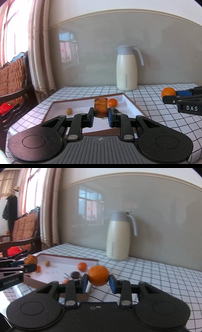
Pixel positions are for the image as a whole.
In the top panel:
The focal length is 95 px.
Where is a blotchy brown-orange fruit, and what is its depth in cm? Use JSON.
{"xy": [100, 105], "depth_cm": 14.4}
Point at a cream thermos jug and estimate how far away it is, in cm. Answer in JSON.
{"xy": [126, 68], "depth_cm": 51.5}
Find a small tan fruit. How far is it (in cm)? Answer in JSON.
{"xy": [69, 111], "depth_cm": 36.0}
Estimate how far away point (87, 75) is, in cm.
70.2
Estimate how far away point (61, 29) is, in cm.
62.5
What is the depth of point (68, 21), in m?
0.593
